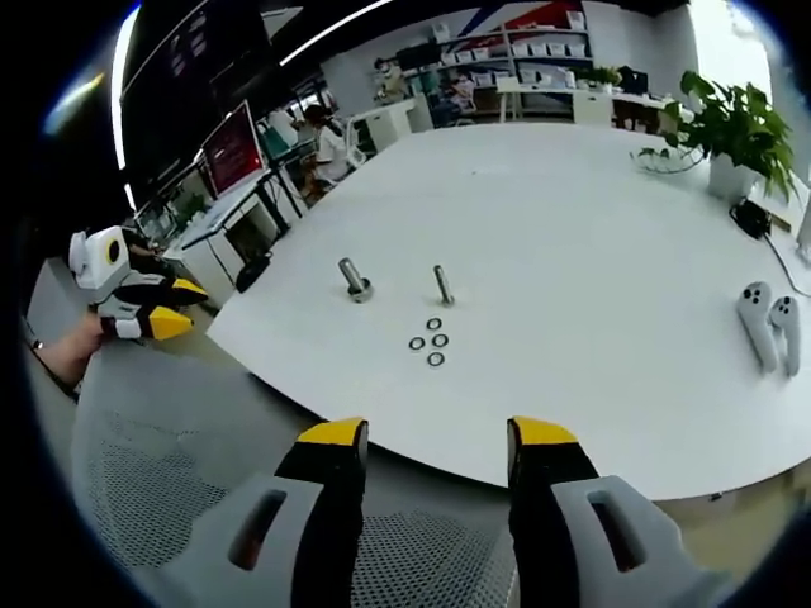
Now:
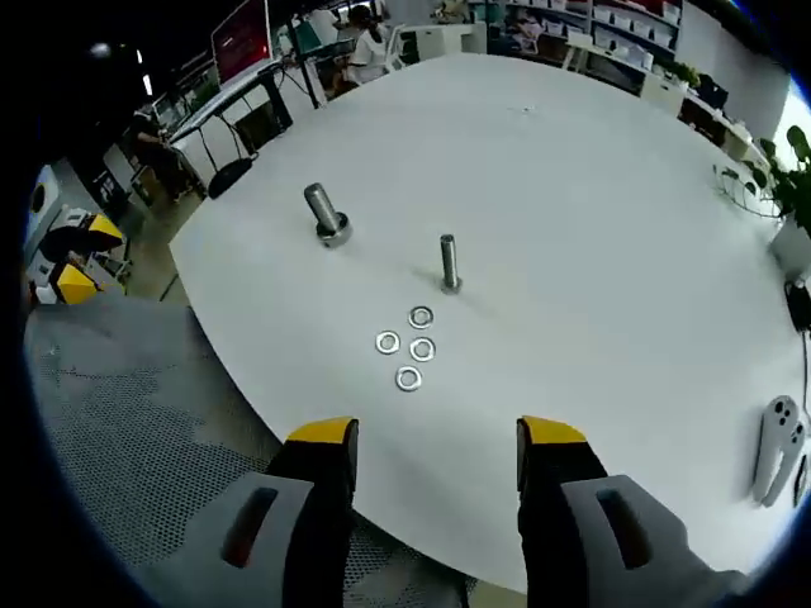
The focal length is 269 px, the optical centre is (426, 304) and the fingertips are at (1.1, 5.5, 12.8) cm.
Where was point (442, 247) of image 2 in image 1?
[436, 275]
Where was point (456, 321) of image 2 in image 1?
[460, 322]
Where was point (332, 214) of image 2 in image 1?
[359, 279]
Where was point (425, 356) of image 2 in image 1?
[443, 344]
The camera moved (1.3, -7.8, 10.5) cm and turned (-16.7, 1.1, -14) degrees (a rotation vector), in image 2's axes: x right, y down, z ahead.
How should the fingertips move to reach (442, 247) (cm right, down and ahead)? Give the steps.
Match in image 1: (436, 275)
Lens distortion: small
With the camera's turn undone = (436, 275) rotated by (16.7, -1.1, 14) degrees = (449, 195)
Shift in y = 195 - 247 = -52 px
Pixels from centre = 195 - 304 = -109 px
Depth = (focal length · move down - pixels from centre · move ahead) / shift = (269 · (-7.8) - (-109) · 10.5) / (-52) = (-2098.2 - (-1144.5)) / (-52) = -953.7 / (-52) = 18.3 cm
Right of the camera = (x - centre x) · depth / focal length = (442 - 426) · 18.3 / 269 = 1.1 cm
Down from the camera = (y - centre y) · depth / focal length = (247 - 304) · 18.3 / 269 = -3.9 cm
From the fingertips = (right, down, depth) - fingertips = (1.1, -3.9, 18.3) - (1.1, 5.5, 12.8) = (0.0, -9.4, 5.5) cm
Between the fingers? no
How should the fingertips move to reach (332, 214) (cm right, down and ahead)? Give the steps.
Match in image 1: (359, 279)
Lens distortion: too large to triangulate
Depth ≈ 23.4 cm
Right of the camera ≈ -8.9 cm
Down from the camera ≈ -8.6 cm
From the fingertips = (right, down, depth) - fingertips = (-8.9, -8.6, 23.4) - (1.1, 5.5, 12.8) = (-10.0, -14.1, 10.6) cm
Between the fingers? no
